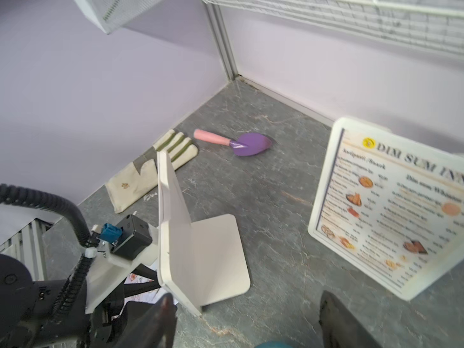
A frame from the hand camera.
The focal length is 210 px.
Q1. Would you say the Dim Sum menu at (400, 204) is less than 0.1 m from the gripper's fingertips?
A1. no

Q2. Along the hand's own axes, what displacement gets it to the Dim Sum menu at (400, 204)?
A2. right by 0.173 m, down by 0.039 m, forward by 0.147 m

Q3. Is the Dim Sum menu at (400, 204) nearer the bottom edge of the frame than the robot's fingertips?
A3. no

